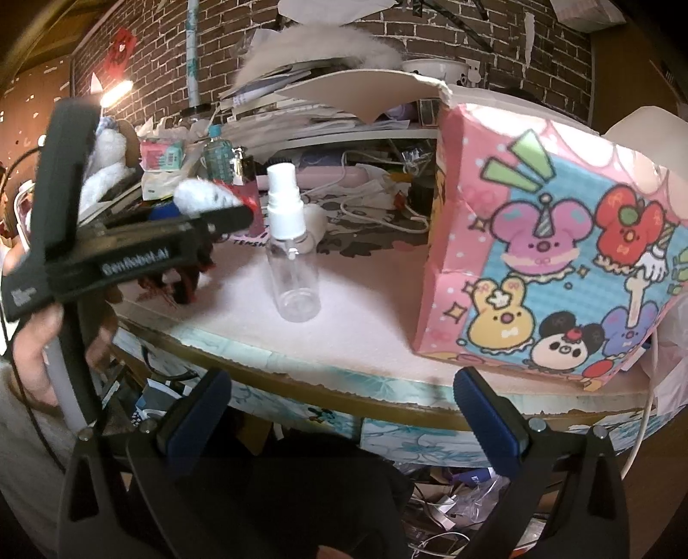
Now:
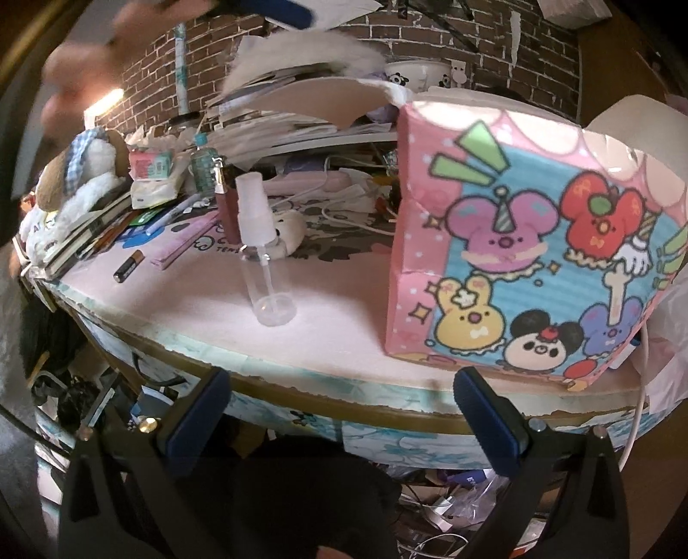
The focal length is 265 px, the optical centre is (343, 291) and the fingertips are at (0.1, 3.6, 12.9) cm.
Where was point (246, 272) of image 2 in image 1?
[269, 267]
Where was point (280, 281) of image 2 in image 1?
[305, 276]
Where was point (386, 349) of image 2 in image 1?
[414, 347]
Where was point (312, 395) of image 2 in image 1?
[340, 393]
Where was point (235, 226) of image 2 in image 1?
[254, 219]
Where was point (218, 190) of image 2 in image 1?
[236, 182]
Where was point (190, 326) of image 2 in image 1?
[209, 320]
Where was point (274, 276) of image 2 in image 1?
[301, 271]
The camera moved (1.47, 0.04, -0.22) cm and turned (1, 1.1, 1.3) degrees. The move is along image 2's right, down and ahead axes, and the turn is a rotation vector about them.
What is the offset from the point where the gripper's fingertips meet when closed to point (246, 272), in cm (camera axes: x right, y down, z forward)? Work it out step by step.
Same point in image 1: (269, 267)
Lens distortion: too large to triangulate
Depth ≈ 15.3 cm
Right of the camera ≈ -5.9 cm
Down from the camera ≈ -1.1 cm
From the fingertips = (right, down, depth) - fingertips = (-5.9, -1.1, 15.3) - (0.1, 3.6, 12.9) = (-6.0, -4.7, 2.4) cm
Between the fingers? no
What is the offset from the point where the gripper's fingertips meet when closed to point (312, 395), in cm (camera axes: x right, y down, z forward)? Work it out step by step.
Same point in image 1: (340, 393)
Lens distortion: too large to triangulate
Depth ≈ 13.8 cm
Right of the camera ≈ -1.7 cm
Down from the camera ≈ 5.8 cm
From the fingertips = (right, down, depth) - fingertips = (-1.7, 5.8, 13.8) - (0.1, 3.6, 12.9) = (-1.8, 2.2, 0.9) cm
Between the fingers? no
